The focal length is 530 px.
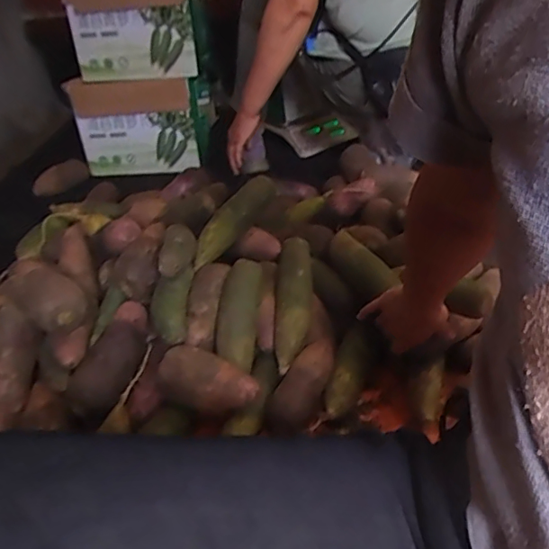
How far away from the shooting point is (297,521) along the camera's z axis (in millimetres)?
253

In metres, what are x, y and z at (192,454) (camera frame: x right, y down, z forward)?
(-0.043, 0.095, 0.278)

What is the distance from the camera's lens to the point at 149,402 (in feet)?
2.578

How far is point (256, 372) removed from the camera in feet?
2.643

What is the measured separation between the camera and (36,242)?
1177 mm

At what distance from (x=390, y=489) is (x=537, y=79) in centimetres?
21.2

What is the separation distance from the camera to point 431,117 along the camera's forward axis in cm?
29.3

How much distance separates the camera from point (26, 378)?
0.780 m

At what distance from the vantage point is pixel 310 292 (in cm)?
81.9

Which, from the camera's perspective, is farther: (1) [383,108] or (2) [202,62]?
(2) [202,62]

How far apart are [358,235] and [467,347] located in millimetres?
290

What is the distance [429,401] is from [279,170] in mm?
1012

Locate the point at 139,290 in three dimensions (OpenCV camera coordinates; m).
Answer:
(-0.224, 0.026, 0.870)

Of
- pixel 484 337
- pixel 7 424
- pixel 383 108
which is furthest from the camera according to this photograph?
pixel 383 108

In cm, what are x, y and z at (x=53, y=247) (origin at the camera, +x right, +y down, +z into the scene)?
(-50.6, -6.3, 120.7)

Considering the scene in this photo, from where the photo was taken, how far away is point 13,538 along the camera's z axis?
215 millimetres

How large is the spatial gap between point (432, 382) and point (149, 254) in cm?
49.4

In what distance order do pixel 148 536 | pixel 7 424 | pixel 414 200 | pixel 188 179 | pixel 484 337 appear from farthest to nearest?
pixel 188 179
pixel 7 424
pixel 414 200
pixel 484 337
pixel 148 536

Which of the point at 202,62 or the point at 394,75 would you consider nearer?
the point at 394,75

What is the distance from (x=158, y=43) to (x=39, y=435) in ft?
4.912

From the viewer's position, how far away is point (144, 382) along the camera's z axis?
0.799 m

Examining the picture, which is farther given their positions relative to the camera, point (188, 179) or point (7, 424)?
point (188, 179)

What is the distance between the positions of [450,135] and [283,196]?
1015 millimetres
